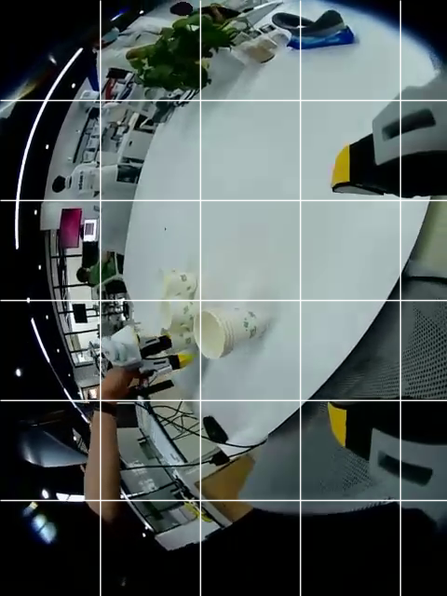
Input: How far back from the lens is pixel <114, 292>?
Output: 141.7 in
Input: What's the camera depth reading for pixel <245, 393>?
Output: 14.9 in
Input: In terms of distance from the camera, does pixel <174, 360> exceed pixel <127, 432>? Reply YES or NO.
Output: NO
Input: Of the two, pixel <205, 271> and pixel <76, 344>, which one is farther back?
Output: Pixel <76, 344>
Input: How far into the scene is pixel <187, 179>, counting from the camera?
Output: 18.7 in
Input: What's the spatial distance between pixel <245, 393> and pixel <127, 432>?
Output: 241.0 in
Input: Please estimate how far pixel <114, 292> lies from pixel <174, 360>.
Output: 159.4 in
